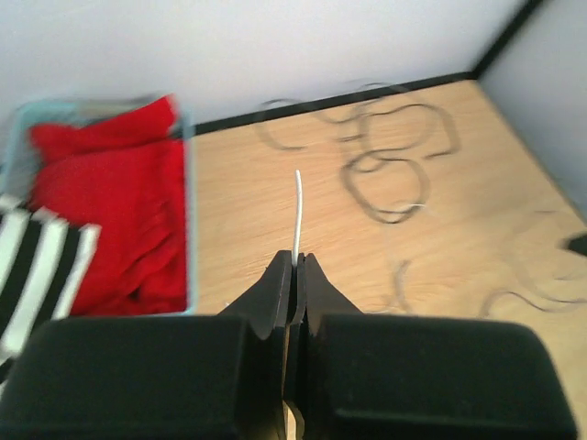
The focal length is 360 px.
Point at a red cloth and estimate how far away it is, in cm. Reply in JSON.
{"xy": [111, 174], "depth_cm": 45.5}
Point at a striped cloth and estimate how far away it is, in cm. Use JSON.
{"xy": [46, 252], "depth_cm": 38.2}
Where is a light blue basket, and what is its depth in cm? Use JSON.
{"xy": [21, 165], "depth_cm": 43.6}
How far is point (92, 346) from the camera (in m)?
0.032
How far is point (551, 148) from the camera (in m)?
0.744
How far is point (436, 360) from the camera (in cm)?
3.1
